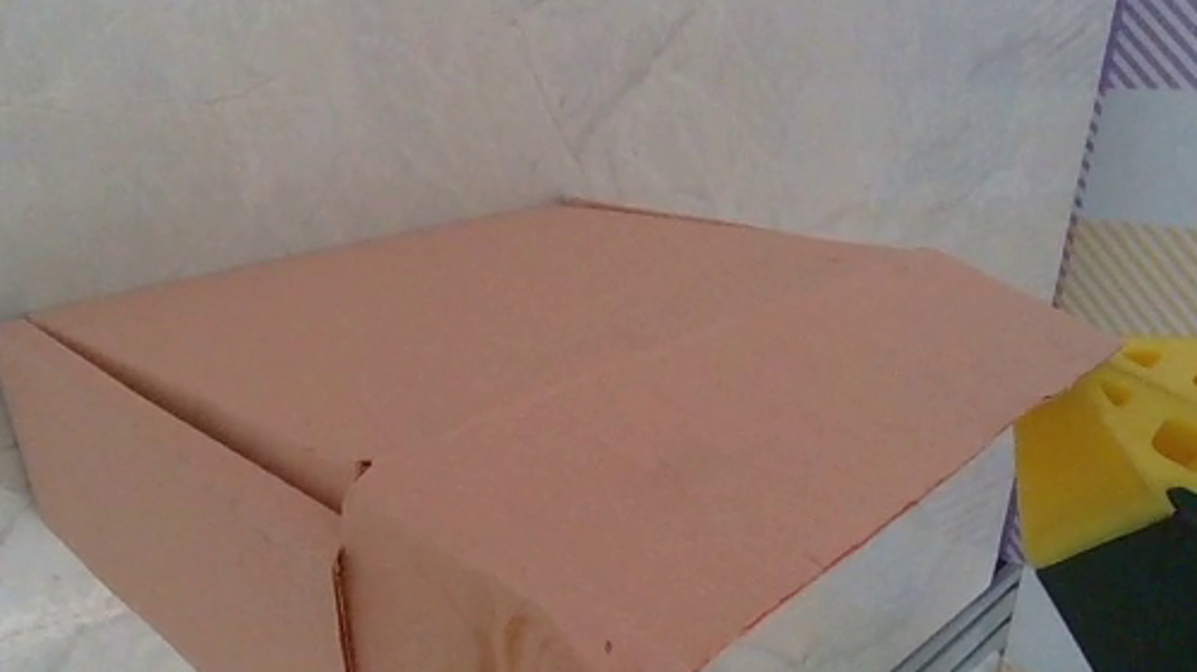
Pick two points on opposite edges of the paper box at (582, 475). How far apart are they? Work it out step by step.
Physical size: about 16.3 cm
Edges: (99, 573), (1077, 375)
Apparent size = sqrt((1077 - 99)^2 + (573 - 375)^2) = 998 px
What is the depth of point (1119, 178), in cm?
63.6
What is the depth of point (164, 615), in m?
0.146
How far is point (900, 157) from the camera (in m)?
0.404
